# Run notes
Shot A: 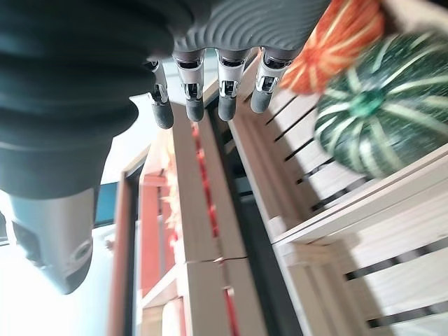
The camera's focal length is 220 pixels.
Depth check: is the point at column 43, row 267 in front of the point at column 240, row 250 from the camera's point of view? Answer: Yes
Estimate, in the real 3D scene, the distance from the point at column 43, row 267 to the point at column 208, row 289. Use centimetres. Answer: 34
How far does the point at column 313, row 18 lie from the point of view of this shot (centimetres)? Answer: 7
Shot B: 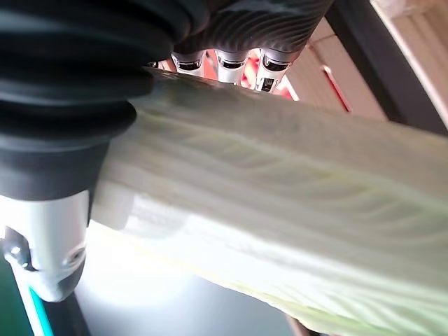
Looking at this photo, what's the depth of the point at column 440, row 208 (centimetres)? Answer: 7
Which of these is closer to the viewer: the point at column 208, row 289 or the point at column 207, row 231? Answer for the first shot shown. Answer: point at column 208, row 289
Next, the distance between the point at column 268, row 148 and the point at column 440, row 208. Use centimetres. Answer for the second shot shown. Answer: 6
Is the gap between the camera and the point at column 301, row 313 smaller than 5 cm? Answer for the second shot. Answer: No
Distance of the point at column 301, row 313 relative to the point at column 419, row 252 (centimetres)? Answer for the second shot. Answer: 5
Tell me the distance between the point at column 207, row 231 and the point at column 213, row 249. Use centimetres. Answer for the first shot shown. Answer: 4
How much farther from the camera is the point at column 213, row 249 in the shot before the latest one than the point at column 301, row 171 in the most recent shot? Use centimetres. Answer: 34
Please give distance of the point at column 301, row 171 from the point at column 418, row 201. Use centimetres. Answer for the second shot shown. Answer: 4
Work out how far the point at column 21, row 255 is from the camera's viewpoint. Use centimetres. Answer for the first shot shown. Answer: 6
